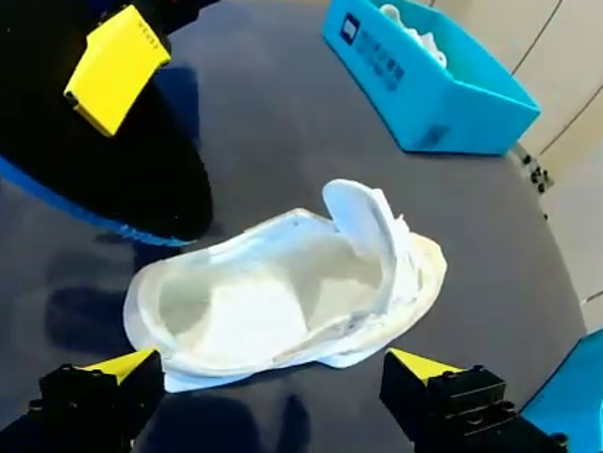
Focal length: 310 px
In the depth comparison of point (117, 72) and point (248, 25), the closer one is point (117, 72).
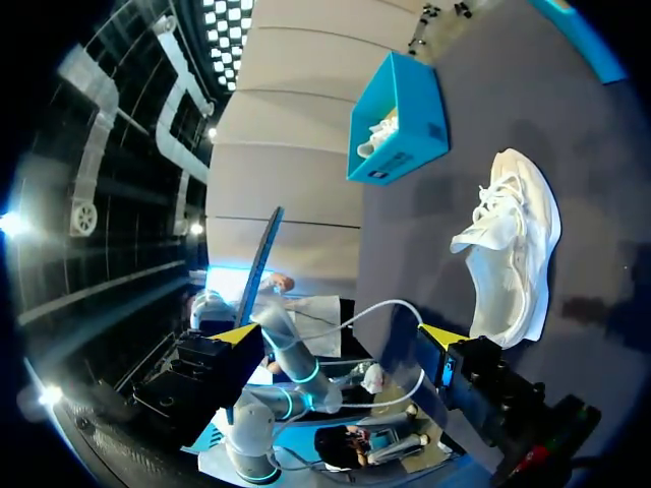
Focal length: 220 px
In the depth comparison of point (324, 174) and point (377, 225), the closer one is point (377, 225).
